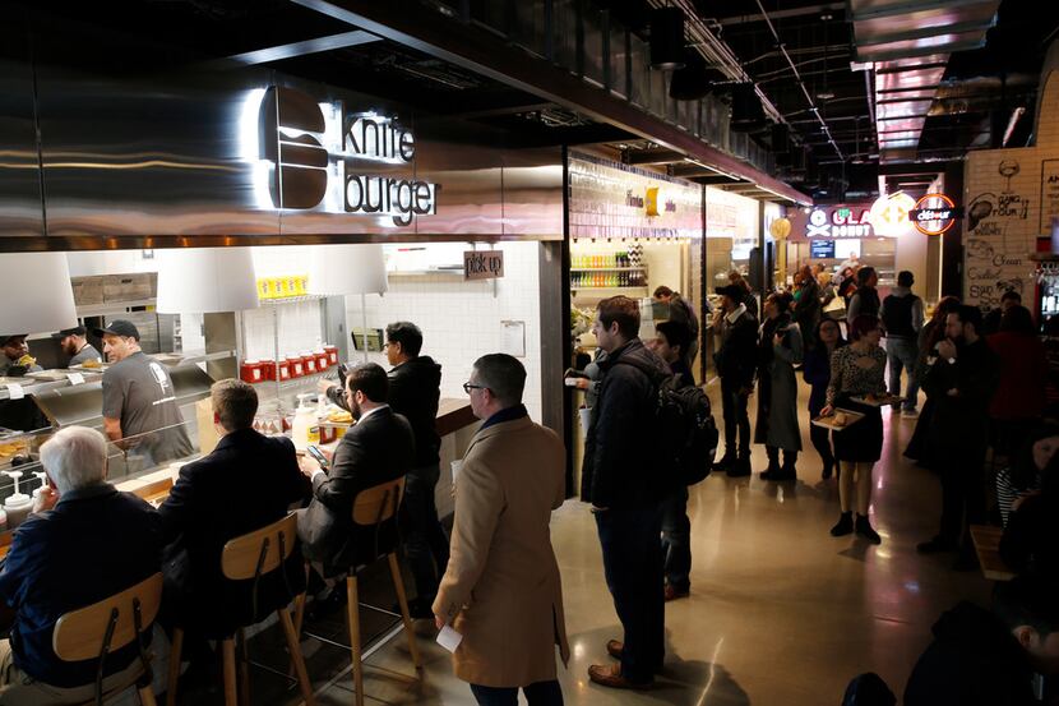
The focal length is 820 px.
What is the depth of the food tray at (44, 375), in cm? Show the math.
Edges: (26, 377), (67, 373)
Physical span ≈ 35.1 cm
Span in pixels = √((67 - 26)² + (377 - 373)²) = 41 px
Depth = focal length × physical span / span in pixels = 820 × 35.1 / 41 = 702.0 cm
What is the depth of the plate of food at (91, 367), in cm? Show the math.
Edges: (70, 366), (108, 369)
Physical span ≈ 34.6 cm
Span in pixels = √((108 - 70)² + (369 - 366)²) = 38 px
Depth = focal length × physical span / span in pixels = 820 × 34.6 / 38 = 746.6 cm
